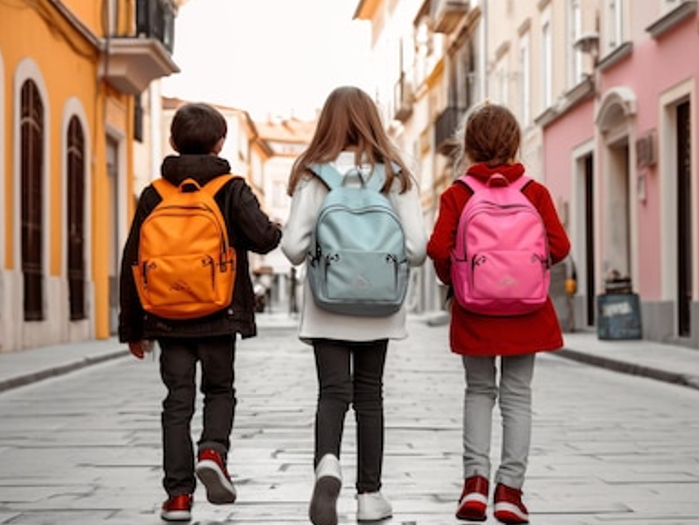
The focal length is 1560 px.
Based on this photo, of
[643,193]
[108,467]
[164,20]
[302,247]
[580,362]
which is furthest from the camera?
[164,20]

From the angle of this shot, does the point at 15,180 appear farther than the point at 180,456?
Yes

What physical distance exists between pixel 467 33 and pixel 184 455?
37.1m

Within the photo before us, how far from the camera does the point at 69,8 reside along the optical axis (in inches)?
938

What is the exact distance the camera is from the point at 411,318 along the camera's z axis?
45.1 meters

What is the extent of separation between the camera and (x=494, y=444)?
9.22 metres

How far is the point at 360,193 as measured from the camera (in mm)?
5874

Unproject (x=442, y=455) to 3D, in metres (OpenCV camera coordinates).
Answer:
(0.51, 1.07, 8.62)

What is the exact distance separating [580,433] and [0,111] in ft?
38.3

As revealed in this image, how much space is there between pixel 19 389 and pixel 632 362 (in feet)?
21.2

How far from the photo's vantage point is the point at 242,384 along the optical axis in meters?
14.9

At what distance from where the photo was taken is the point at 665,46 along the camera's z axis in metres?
21.5

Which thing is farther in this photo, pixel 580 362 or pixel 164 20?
pixel 164 20

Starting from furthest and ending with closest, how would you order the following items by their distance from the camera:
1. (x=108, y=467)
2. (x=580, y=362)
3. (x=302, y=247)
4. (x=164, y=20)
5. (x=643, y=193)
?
1. (x=164, y=20)
2. (x=643, y=193)
3. (x=580, y=362)
4. (x=108, y=467)
5. (x=302, y=247)

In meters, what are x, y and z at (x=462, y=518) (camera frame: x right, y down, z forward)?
(0.43, 0.98, 5.98)

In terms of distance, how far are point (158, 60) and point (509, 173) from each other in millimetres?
21713

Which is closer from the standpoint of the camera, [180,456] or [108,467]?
[180,456]

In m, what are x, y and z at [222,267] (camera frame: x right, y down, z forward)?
(-0.50, 0.02, 6.06)

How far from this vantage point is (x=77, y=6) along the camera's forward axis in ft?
80.5

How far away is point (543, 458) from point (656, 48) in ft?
47.6

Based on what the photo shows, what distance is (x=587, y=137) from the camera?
2686 centimetres

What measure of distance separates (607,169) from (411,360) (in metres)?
7.68

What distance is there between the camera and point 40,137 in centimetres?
2216
